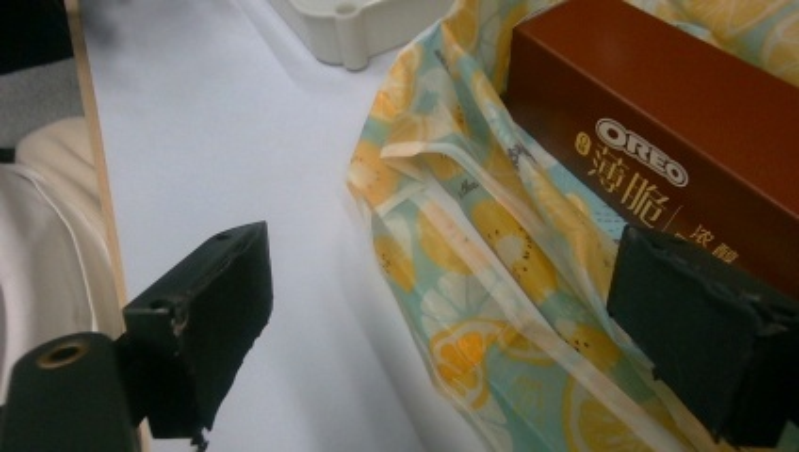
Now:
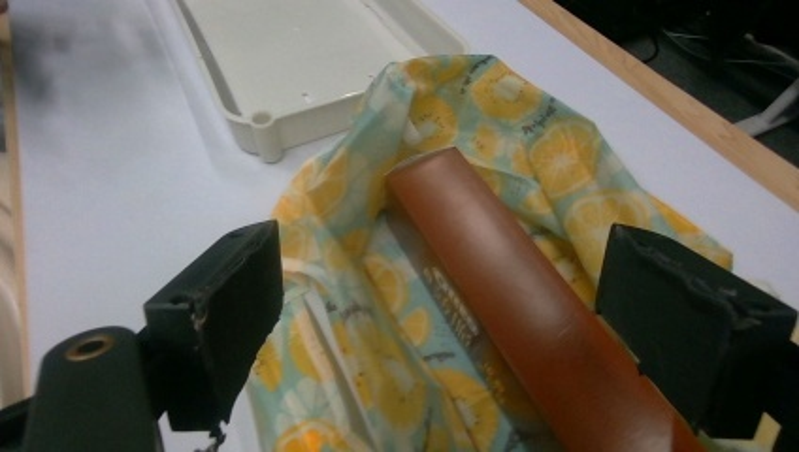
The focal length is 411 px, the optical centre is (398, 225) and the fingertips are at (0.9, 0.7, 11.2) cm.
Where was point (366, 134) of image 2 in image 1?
out of view
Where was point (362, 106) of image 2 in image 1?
out of view
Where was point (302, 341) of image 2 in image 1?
[436, 232]
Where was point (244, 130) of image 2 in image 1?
[326, 29]
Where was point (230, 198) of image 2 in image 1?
[318, 109]
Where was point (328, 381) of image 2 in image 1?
[484, 268]
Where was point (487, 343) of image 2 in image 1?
[703, 187]
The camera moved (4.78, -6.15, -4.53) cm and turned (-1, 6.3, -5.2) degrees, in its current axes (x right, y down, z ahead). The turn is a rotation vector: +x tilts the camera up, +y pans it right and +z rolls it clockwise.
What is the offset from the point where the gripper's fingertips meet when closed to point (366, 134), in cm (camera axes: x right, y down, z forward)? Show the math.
Same point in image 1: out of view, so can't triangulate
Depth by eye ~ 21.5 cm
Right of the camera = (x - centre x) * depth / focal length = (366 - 398) * 21.5 / 411 = -1.7 cm
Down from the camera = (y - centre y) * depth / focal length = (134 - 225) * 21.5 / 411 = -4.8 cm
From the fingertips = (right, down, depth) - fingertips = (-1.7, -4.8, 21.5) - (0.9, 0.7, 11.2) = (-2.6, -5.5, 10.3) cm
Between the fingers? no
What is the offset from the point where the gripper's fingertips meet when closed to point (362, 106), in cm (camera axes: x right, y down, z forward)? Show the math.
Same point in image 1: out of view, so can't triangulate
Depth by eye ~ 24.2 cm
Right of the camera = (x - centre x) * depth / focal length = (362 - 398) * 24.2 / 411 = -2.1 cm
Down from the camera = (y - centre y) * depth / focal length = (106 - 225) * 24.2 / 411 = -7.0 cm
From the fingertips = (right, down, depth) - fingertips = (-2.1, -7.0, 24.2) - (0.9, 0.7, 11.2) = (-3.0, -7.7, 13.0) cm
Between the fingers? no
